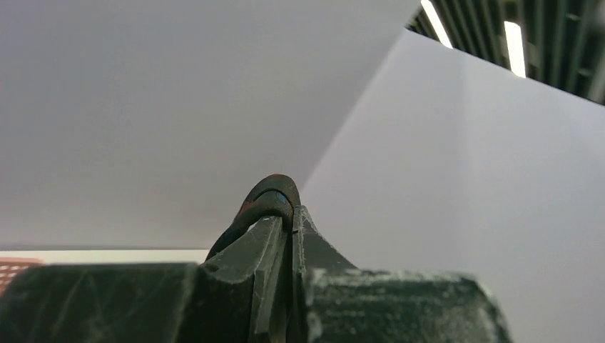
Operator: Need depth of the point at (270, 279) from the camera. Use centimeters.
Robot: ~8.2 centimeters.
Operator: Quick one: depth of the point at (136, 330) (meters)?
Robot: ~0.030 meters.
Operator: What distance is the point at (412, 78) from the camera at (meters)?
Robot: ~0.969 meters.
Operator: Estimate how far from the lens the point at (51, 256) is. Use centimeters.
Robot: ~66.8 centimeters.
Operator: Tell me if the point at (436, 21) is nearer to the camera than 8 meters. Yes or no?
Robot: Yes.
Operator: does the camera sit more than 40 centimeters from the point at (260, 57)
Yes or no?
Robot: Yes.
